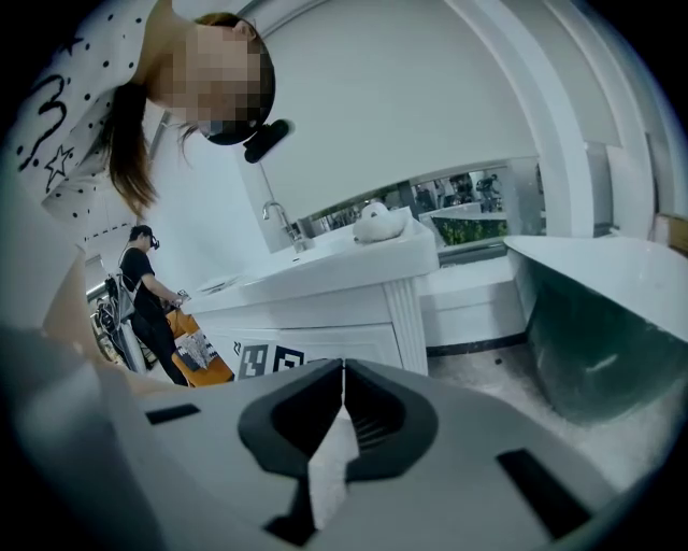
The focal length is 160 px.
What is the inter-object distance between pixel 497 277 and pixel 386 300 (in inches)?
29.21

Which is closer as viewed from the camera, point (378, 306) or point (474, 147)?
point (378, 306)

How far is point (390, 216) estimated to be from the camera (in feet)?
1.189

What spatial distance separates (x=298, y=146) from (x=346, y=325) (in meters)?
0.986

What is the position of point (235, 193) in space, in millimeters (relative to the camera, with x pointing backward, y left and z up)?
(-801, 661, 501)

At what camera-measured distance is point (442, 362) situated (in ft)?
2.587

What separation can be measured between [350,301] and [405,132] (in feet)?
2.730

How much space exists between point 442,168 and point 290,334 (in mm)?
905

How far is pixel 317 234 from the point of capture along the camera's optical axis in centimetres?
134.1

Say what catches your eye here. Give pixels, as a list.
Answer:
- faucet (283, 224)

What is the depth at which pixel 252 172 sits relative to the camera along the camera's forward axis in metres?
0.819

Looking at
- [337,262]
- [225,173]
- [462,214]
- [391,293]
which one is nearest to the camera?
[337,262]

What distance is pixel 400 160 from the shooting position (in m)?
0.659

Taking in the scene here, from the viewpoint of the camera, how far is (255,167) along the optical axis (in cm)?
84.2

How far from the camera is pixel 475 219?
3.612 feet

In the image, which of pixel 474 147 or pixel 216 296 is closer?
pixel 216 296

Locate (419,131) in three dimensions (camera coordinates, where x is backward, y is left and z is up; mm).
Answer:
(-570, -343, 678)

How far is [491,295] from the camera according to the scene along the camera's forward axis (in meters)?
0.603
